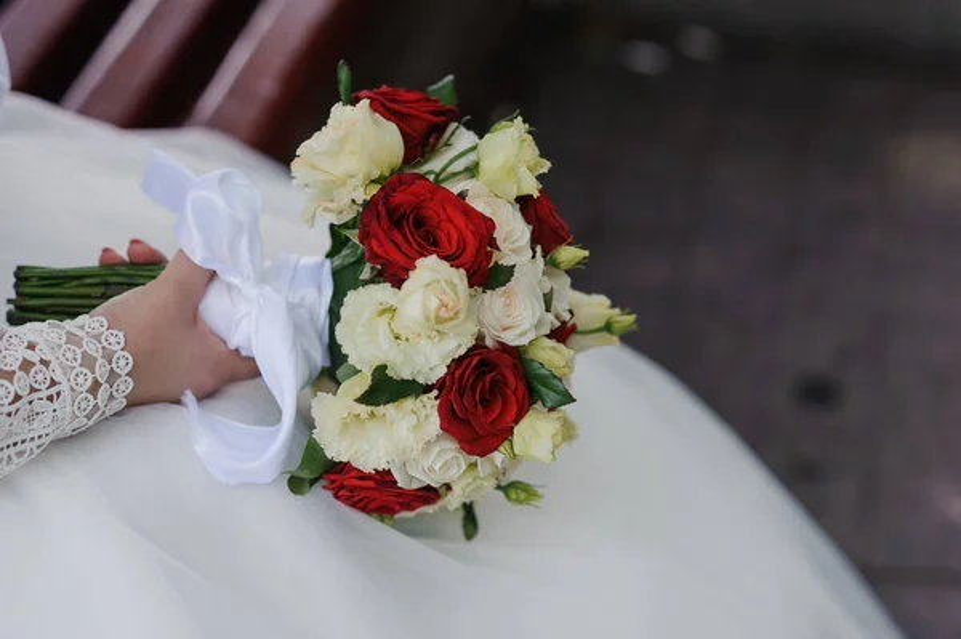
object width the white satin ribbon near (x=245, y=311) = 7.1 cm
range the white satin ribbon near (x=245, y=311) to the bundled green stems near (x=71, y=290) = 10.7 cm
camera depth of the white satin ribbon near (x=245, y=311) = 90.2 cm
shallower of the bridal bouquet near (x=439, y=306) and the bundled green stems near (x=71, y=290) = the bridal bouquet
